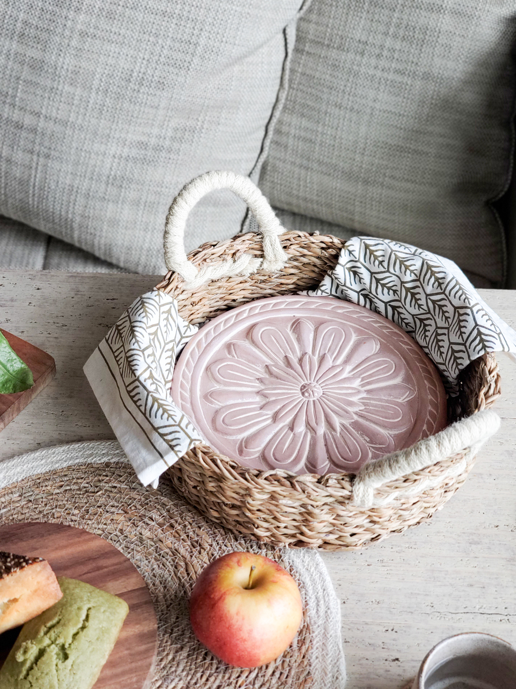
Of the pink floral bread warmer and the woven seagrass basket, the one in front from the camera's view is the woven seagrass basket.
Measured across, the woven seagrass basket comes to 0.284 meters.
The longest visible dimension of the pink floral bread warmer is 0.220 meters.
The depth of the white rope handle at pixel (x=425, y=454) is 0.590 meters.
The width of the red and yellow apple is 0.075 meters.
